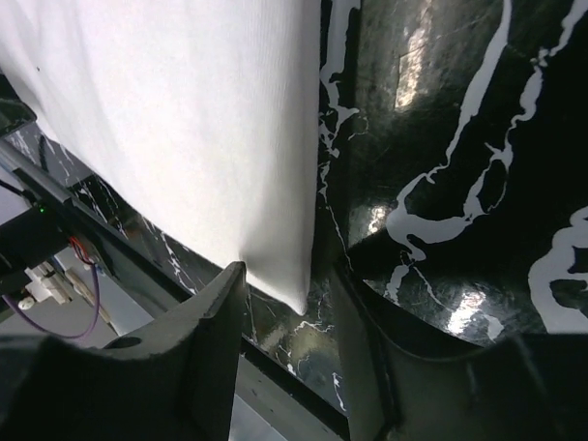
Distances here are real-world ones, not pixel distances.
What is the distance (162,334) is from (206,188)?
0.244 feet

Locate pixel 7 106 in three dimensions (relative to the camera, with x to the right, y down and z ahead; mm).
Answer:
(-178, -71, 231)

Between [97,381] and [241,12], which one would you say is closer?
[97,381]

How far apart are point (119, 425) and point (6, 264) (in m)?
0.462

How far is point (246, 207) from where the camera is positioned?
13.4cm

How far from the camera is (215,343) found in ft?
0.296

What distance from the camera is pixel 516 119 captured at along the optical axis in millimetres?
77

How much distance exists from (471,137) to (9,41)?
236 millimetres

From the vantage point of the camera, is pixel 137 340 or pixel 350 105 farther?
pixel 350 105

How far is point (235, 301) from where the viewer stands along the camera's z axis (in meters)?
0.120

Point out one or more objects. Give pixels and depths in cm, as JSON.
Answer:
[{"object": "table", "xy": [462, 130], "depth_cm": 8.5}]

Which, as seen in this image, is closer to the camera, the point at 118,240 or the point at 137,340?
the point at 137,340

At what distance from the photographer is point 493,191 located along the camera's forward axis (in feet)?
0.292

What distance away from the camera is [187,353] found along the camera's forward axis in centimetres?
6.8

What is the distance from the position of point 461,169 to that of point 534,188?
16 millimetres

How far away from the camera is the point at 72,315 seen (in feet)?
4.552

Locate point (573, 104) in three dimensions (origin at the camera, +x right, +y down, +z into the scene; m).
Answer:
(0.051, -0.021, 0.069)

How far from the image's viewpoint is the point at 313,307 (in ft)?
0.597
